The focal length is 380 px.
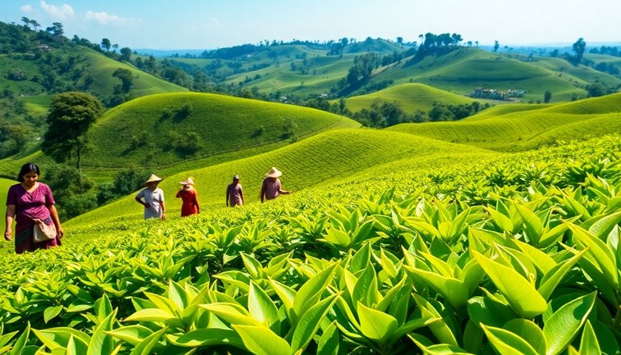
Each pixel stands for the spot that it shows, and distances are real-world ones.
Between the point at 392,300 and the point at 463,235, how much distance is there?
123 cm

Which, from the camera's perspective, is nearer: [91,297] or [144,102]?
[91,297]

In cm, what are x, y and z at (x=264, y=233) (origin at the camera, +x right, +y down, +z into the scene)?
(-42, 51, 353)

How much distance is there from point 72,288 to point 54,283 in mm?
308

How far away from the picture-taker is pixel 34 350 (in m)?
2.06

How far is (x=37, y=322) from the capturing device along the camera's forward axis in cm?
304

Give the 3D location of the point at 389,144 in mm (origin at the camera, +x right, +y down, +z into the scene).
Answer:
(7769, -3220, 36933)

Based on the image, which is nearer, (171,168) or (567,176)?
(567,176)

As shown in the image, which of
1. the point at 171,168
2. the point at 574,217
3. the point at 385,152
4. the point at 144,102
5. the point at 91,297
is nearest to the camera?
the point at 574,217

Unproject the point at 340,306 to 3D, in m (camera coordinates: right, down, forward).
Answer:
(0.12, 0.52, 1.56)

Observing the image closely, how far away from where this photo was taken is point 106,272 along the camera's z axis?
3.10 meters

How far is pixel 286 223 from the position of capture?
534cm

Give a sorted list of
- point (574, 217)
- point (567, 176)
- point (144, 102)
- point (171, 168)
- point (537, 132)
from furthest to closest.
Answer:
point (144, 102) → point (171, 168) → point (537, 132) → point (567, 176) → point (574, 217)

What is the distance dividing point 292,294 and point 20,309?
95.6 inches

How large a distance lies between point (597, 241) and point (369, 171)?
2588cm

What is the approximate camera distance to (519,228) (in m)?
2.39

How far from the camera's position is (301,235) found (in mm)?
3381

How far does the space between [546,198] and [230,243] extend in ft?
8.21

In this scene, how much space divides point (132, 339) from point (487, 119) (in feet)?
195

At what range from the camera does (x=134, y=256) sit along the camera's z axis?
13.2 ft

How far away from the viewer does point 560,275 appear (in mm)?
1320

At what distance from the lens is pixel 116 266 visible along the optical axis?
11.3ft

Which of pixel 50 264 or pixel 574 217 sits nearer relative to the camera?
pixel 574 217
